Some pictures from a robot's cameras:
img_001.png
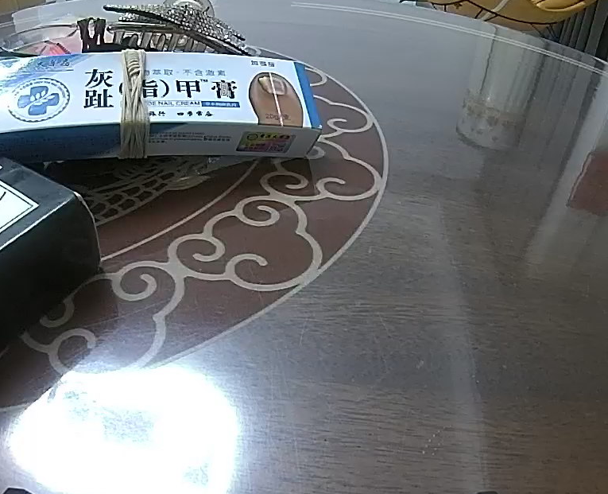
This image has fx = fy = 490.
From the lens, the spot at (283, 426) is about eighty-eight millimetres away.
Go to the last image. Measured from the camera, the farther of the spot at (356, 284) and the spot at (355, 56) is the spot at (355, 56).
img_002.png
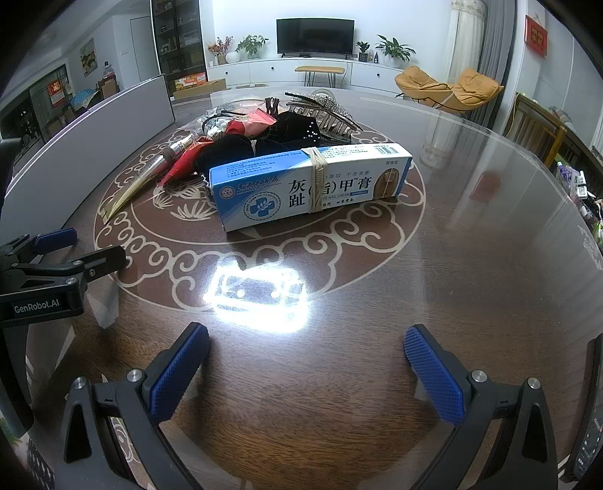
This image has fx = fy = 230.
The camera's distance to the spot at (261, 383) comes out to ninety-two millimetres.
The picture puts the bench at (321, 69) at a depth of one thousand seven hundred thirty-seven millimetres.
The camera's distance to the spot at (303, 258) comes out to one hundred thirty-two millimetres.
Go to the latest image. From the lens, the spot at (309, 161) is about one hundred twenty-six millimetres away.
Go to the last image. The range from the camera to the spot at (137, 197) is one hundred seventy-seven millimetres.
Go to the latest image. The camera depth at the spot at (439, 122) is three hundred nineteen millimetres.
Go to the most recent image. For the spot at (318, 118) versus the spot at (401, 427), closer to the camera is the spot at (401, 427).
